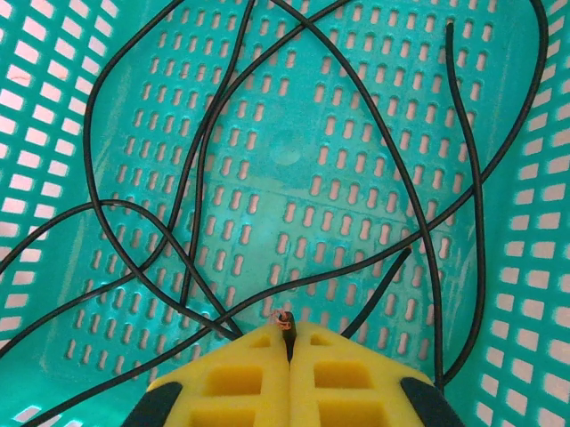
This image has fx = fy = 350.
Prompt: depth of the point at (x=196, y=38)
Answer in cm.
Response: The point at (x=196, y=38) sits about 18.4 cm away.

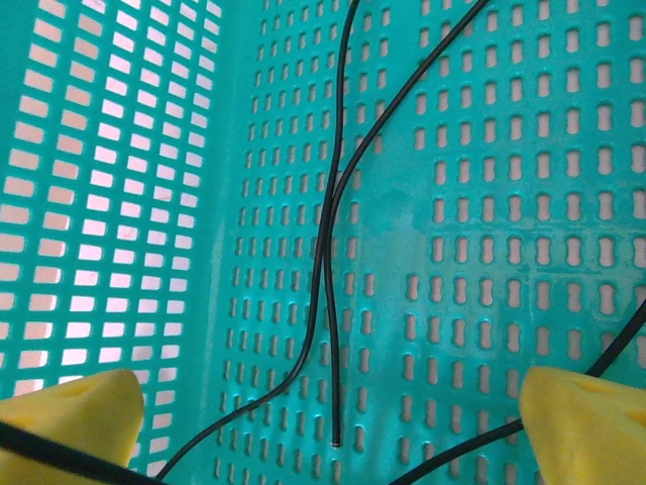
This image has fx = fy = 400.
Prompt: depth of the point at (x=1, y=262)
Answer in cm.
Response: The point at (x=1, y=262) sits about 14.2 cm away.

